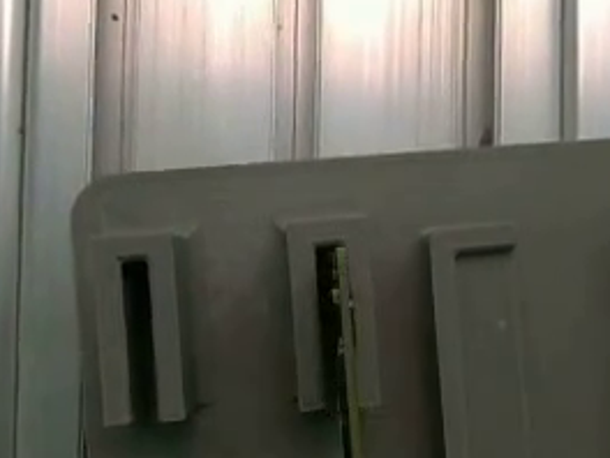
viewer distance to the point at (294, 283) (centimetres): 18.2
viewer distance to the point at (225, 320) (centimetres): 19.0
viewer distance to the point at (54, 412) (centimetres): 19.6
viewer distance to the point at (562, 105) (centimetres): 20.4
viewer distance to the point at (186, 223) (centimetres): 19.1
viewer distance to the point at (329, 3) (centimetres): 20.4
